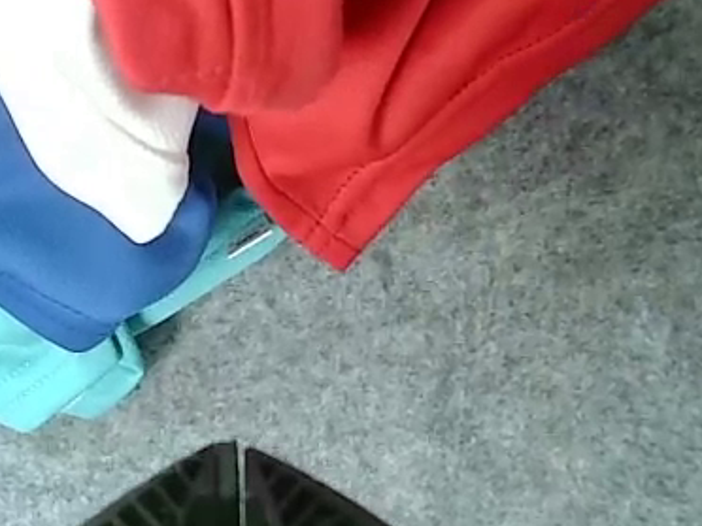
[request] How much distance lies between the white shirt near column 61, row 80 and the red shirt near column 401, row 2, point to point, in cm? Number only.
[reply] 7.8
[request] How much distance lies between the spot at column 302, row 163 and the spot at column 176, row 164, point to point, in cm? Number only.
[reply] 4.1
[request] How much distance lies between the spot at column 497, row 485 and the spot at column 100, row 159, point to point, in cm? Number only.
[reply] 14.2
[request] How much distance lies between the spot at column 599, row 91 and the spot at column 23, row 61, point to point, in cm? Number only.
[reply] 14.5
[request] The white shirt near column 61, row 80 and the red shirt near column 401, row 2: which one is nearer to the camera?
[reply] white shirt
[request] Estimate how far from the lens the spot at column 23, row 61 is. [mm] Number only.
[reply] 136
